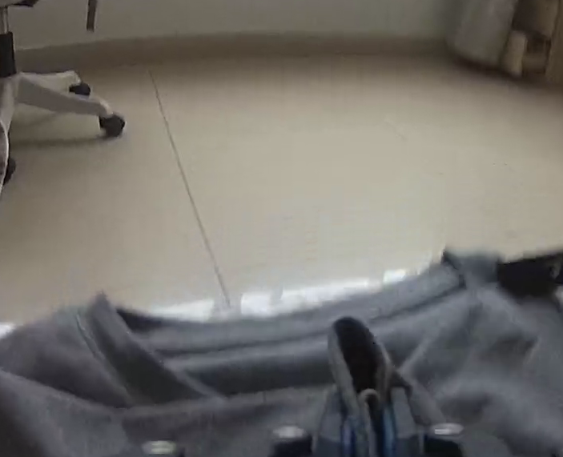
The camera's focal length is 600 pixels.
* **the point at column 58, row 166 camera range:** 133 cm
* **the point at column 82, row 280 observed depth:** 98 cm
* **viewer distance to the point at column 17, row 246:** 105 cm
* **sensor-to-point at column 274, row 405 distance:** 21 cm
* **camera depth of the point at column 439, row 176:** 142 cm
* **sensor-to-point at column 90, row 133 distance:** 150 cm
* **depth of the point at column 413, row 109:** 180 cm
